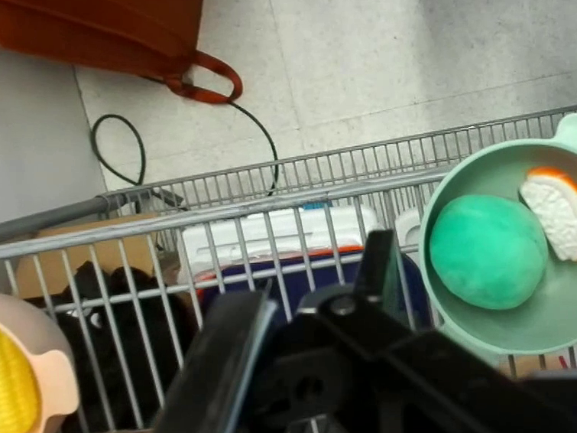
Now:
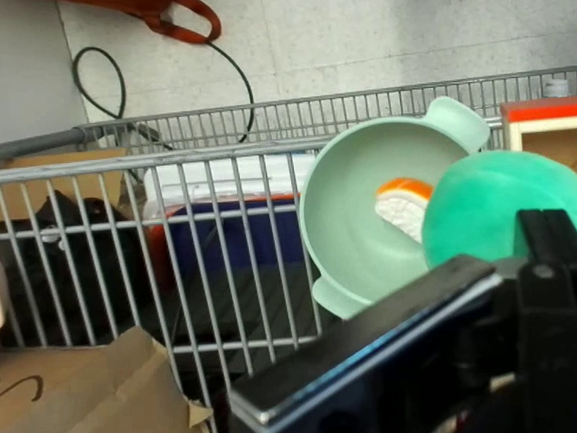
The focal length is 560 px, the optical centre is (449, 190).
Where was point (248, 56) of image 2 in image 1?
[271, 113]
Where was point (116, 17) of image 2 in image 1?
[135, 82]
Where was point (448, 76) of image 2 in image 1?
[476, 119]
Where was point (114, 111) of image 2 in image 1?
[133, 178]
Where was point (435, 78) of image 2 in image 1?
[464, 122]
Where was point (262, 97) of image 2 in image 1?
[286, 154]
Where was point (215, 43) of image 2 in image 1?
[236, 103]
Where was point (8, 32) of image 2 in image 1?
[27, 103]
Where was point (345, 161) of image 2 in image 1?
[457, 192]
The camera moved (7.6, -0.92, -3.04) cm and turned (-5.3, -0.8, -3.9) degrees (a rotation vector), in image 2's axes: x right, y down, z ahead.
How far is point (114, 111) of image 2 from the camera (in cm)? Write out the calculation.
Same point in image 1: (133, 178)
Lens distortion: small
With the camera's turn undone = (133, 178) rotated by (5.3, 0.8, 3.9) degrees = (144, 105)
Disparity in x = 144 − 114 = 30 px
Pixels from centre = 144 − 449 = -305 px
Depth = (focal length × move right − pixels from centre × move ahead) ÷ disparity = (560 × 7.6 − (-305) × (-3.04)) ÷ 30 = (4256 − 927.2) ÷ 30 = 3328.8 ÷ 30 = 111.0 cm
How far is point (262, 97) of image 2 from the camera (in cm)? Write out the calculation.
Same point in image 1: (286, 154)
Lens distortion: small
With the camera's turn undone = (286, 154) rotated by (5.3, 0.8, 3.9) degrees = (297, 91)
Disparity in x = 297 − 262 = 35 px
Pixels from centre = 297 − 449 = -152 px
Depth = (focal length × move right − pixels from centre × move ahead) ÷ disparity = (560 × 7.6 − (-152) × (-3.04)) ÷ 35 = (4256 − 462.08) ÷ 35 = 3793.92 ÷ 35 = 108.4 cm
